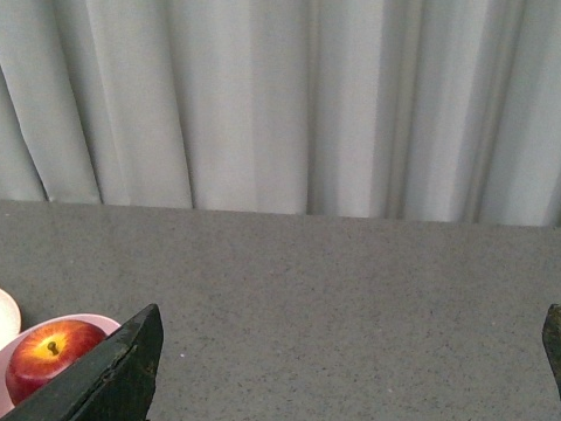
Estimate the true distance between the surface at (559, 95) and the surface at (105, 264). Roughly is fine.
My estimate is 62 cm.
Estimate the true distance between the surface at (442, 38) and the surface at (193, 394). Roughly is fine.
My estimate is 50 cm.
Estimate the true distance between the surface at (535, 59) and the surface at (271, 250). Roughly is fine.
My estimate is 42 cm.
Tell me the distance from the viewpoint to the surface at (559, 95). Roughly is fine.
Depth: 57 cm.
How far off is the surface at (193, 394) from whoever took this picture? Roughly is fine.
That's 43 cm.
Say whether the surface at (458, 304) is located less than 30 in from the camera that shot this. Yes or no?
yes
